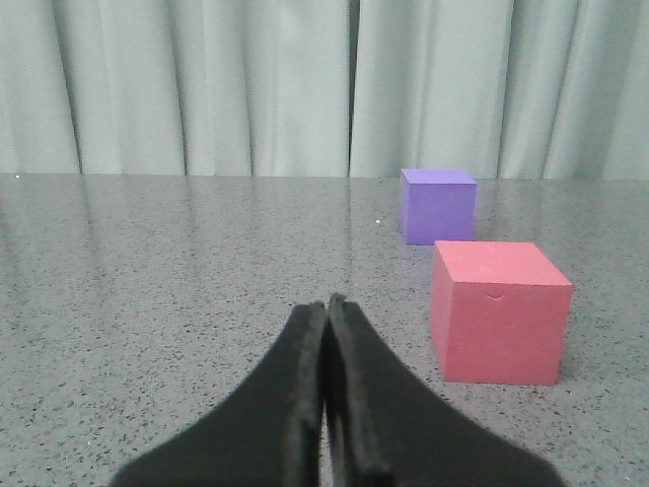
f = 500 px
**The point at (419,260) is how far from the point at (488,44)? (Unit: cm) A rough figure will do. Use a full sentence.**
The segment joining the point at (488,44) and the point at (419,260) has a length of 37 centimeters.

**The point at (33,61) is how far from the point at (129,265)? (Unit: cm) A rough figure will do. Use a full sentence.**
The segment joining the point at (129,265) and the point at (33,61) has a length of 43 centimeters.

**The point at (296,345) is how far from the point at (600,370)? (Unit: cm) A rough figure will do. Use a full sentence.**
The segment joining the point at (600,370) and the point at (296,345) has a length of 25 centimeters.

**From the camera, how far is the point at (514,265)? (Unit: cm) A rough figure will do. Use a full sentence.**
Seen from the camera, the point at (514,265) lies at a depth of 27 centimeters.

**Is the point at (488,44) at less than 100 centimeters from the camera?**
yes

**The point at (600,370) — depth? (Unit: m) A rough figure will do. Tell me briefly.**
The point at (600,370) is at a depth of 0.28 meters.

